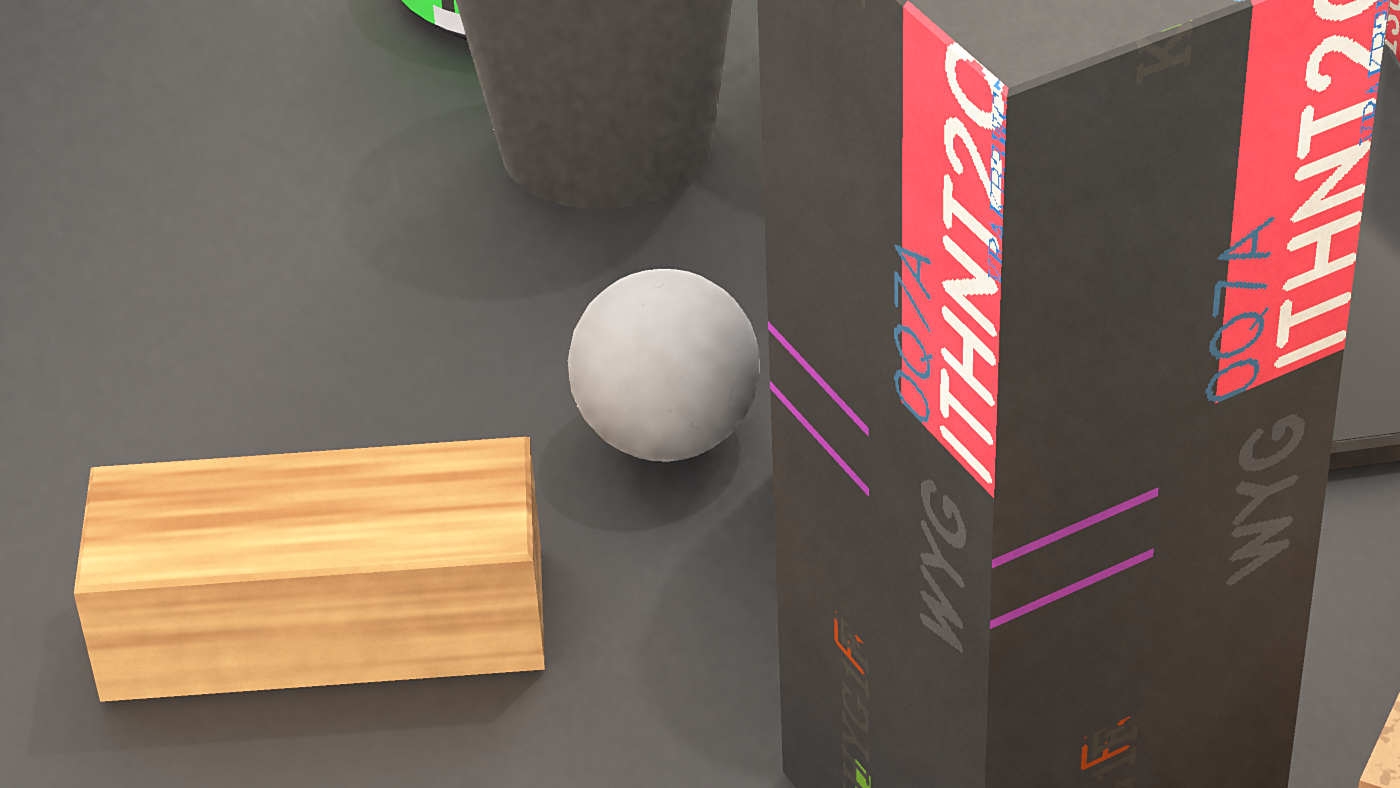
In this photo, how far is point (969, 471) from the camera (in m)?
0.480

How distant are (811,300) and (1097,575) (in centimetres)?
6.7

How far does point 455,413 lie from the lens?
27.47 inches

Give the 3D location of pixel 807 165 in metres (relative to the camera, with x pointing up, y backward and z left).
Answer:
(0.037, -0.494, -0.018)

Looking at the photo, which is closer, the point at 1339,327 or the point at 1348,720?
the point at 1339,327

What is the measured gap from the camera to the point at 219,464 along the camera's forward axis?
0.637m

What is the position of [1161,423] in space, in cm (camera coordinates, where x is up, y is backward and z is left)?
(-0.5, -48.7, -7.4)

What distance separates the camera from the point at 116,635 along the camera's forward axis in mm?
619

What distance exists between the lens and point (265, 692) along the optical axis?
633 mm

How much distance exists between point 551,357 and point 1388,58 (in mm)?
234

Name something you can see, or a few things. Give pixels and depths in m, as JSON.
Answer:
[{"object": "block", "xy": [311, 569], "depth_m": 0.612}]

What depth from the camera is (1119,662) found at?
519 millimetres

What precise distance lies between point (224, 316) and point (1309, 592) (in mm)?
299

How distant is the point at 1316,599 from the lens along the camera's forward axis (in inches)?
25.24

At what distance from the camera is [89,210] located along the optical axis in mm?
763

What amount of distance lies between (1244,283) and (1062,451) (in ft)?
0.128

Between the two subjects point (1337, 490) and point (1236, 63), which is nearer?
point (1236, 63)
